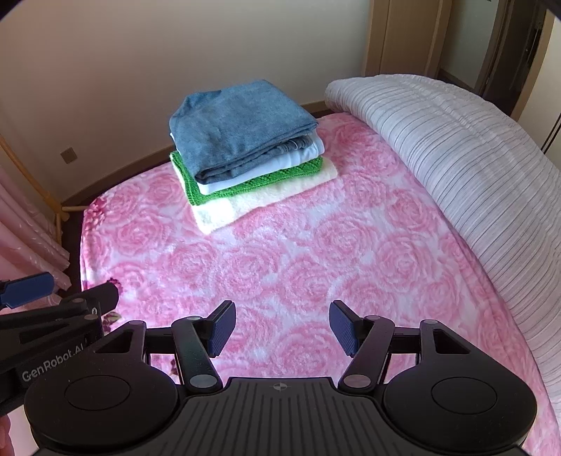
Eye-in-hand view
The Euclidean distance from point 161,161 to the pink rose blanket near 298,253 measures 130.1 cm.
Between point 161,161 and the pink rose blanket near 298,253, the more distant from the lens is point 161,161.
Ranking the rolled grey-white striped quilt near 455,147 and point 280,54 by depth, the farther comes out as point 280,54.
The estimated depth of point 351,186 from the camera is 57.9 cm.
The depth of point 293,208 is 54.9 cm.
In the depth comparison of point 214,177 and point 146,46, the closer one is point 214,177.
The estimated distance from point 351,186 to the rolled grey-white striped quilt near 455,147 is 28.1 cm.
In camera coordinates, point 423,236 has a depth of 51.4 cm.
